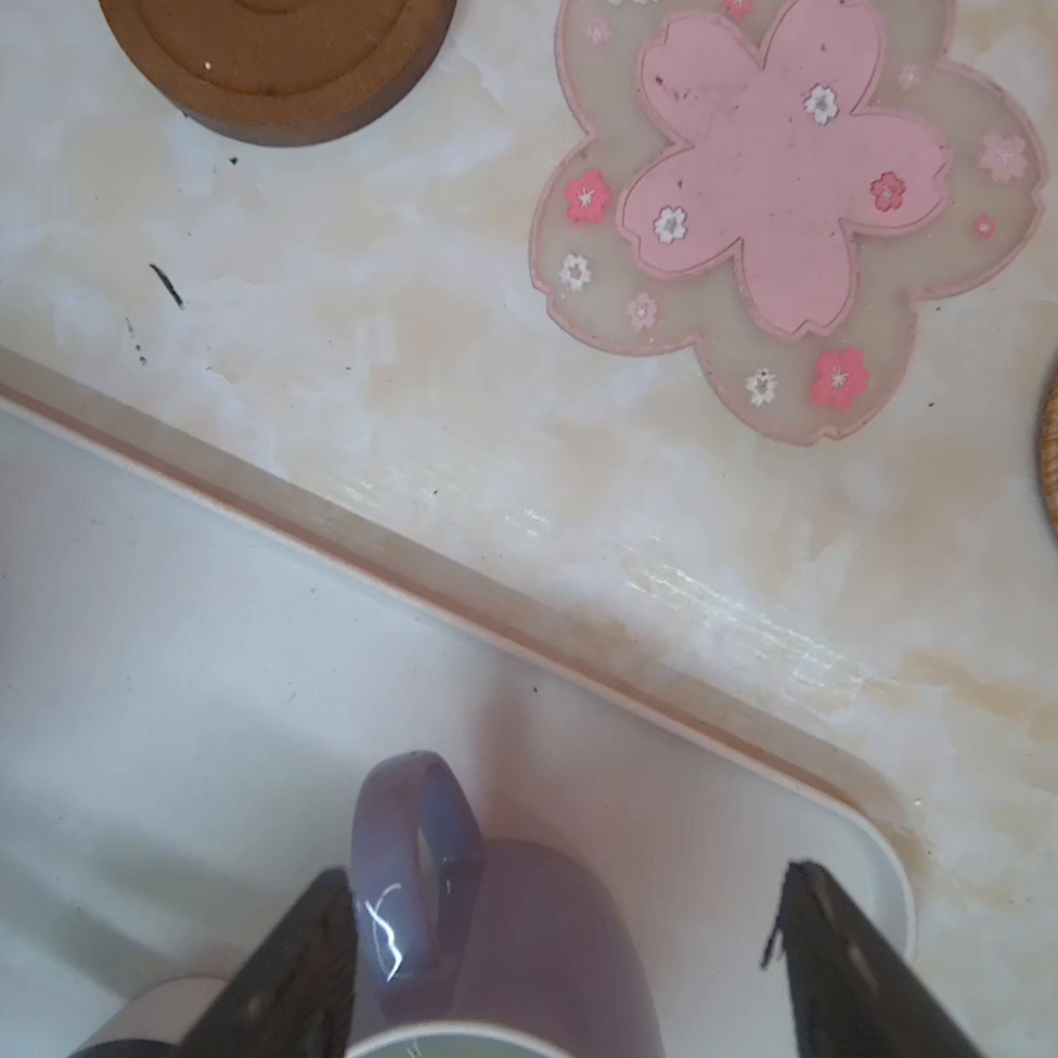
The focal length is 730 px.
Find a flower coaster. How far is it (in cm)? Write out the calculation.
Location: (799, 180)
Opposite edges: (557, 28), (1009, 259)
Span in the image = √((1009 − 557)² + (259 − 28)²) = 508 px
Physical span ≈ 15.2 cm
Distance from the camera = focal length × physical span ÷ span in the image = 730 × 15.2 ÷ 508 = 21.8 cm
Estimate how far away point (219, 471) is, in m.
0.22
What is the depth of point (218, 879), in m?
0.22
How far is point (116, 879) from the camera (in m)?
0.22
